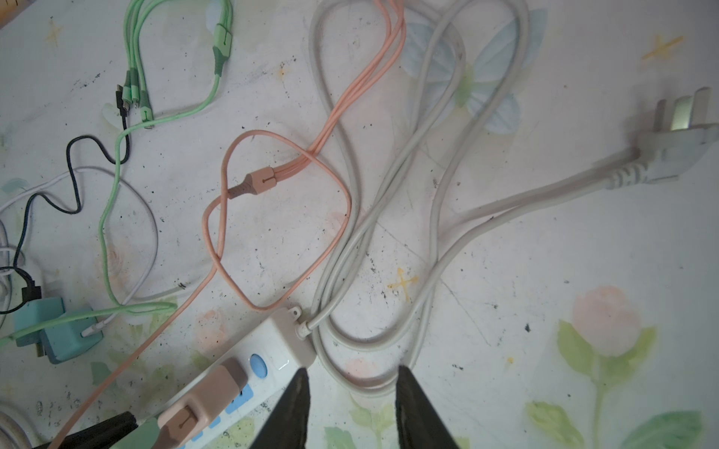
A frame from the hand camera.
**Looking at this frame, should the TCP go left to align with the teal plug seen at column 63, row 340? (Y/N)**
Y.

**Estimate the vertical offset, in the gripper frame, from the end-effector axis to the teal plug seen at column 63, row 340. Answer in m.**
Down: 0.13 m.

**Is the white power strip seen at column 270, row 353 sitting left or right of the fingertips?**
Left.

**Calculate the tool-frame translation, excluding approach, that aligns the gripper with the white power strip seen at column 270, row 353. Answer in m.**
Left: 0.07 m, then down: 0.09 m.

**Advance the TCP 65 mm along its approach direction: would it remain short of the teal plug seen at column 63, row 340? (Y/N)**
Y.

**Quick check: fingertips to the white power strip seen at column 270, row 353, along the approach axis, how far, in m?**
0.08 m.

